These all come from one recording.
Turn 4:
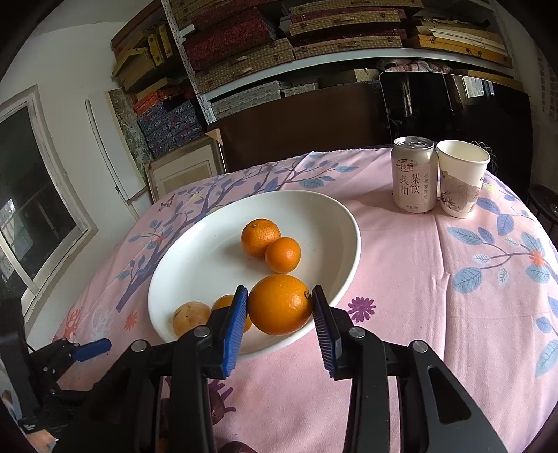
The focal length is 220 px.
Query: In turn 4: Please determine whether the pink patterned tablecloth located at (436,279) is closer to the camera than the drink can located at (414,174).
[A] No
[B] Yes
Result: B
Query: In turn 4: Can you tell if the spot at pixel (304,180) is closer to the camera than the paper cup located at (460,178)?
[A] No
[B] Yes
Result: A
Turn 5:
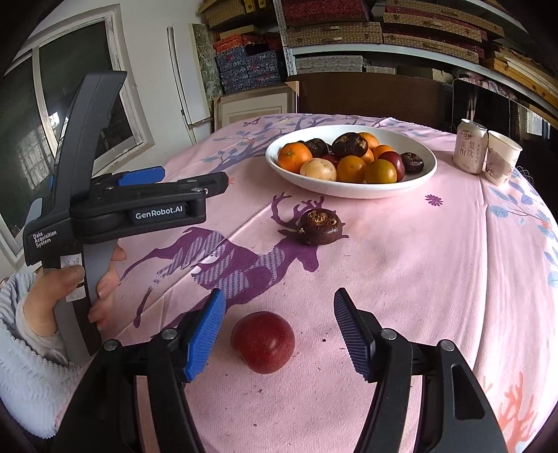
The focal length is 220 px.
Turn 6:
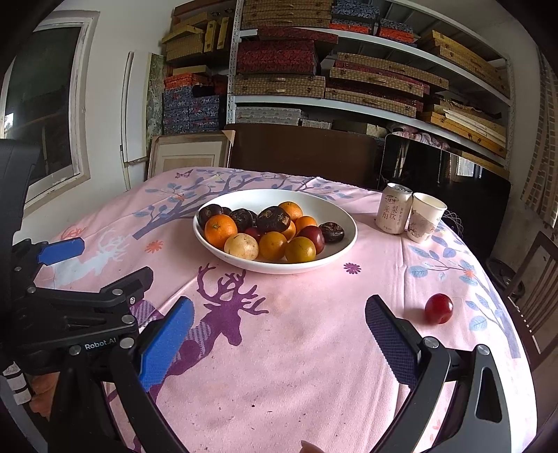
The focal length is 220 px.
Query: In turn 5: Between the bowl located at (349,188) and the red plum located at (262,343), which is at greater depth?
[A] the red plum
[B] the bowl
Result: B
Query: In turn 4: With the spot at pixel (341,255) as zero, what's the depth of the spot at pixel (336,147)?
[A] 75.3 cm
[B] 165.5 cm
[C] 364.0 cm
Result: A
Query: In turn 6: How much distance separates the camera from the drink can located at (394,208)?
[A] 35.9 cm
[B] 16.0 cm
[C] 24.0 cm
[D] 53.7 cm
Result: A
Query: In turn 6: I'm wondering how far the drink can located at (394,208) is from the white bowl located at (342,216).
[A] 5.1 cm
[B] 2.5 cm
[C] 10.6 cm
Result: C
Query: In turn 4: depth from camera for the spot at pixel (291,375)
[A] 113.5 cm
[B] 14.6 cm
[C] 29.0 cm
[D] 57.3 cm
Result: B
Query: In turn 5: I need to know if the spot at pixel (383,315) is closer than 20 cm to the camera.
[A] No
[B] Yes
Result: B
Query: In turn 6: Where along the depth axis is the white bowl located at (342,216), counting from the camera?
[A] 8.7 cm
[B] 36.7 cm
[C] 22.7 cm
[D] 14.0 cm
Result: B
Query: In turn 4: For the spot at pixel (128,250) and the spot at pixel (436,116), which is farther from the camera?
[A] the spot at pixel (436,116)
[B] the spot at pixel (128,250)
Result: A
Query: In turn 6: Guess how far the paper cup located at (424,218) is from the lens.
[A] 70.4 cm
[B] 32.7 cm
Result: B
